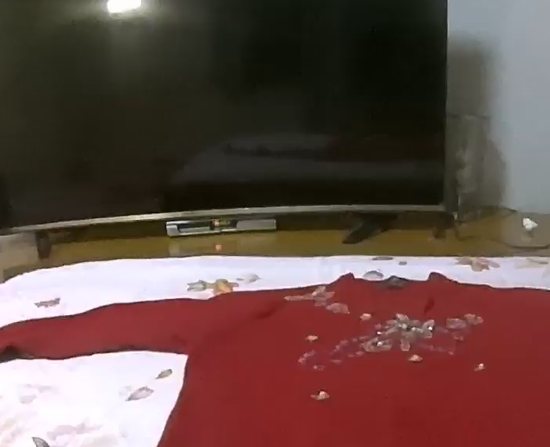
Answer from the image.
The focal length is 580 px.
1. Please tell me the depth of the red long-sleeved sweater located at (403, 437) as seen from the camera.
[A] 1235 mm [B] 743 mm [C] 269 mm [D] 447 mm
[D] 447 mm
2. hey which is further back, point (106, 313) or the large dark TV located at (216, 86)
[A] point (106, 313) [B] the large dark TV located at (216, 86)
[B] the large dark TV located at (216, 86)
3. Measure the straight-line distance from the large dark TV located at (216, 86) to the red long-sleeved sweater located at (403, 437).
[A] 6360 mm [B] 1925 mm [C] 3499 mm [D] 1059 mm
[D] 1059 mm
4. In this picture, how far from the camera is point (287, 12)?
[A] 1288 mm [B] 5769 mm [C] 2725 mm
[A] 1288 mm
5. Is it more than 700 mm from the camera to point (370, 115)?
[A] Yes [B] No
[A] Yes
